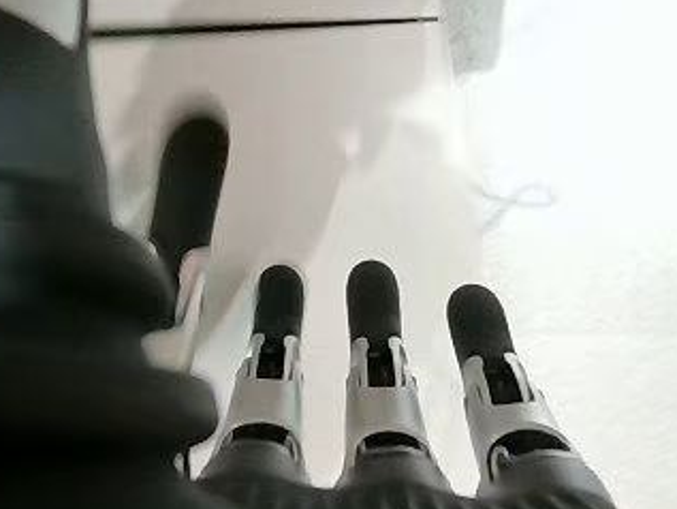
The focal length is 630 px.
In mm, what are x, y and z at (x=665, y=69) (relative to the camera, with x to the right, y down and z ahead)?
(274, -157, 542)

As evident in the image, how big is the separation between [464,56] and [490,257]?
194 mm

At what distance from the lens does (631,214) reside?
0.582 metres

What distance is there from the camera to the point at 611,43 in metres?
0.547

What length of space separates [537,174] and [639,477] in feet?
1.000

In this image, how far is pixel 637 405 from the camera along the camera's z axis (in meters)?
0.624

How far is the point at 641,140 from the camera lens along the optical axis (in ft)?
1.845

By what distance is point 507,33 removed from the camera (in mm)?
567

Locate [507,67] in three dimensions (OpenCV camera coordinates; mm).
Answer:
(153, -171, 576)

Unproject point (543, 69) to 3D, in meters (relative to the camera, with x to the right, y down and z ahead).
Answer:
(0.183, -0.166, 0.567)

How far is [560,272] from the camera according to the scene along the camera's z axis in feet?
2.013

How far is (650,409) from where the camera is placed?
622 millimetres

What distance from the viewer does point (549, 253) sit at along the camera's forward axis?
24.06 inches

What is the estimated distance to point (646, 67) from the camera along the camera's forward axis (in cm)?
54.5
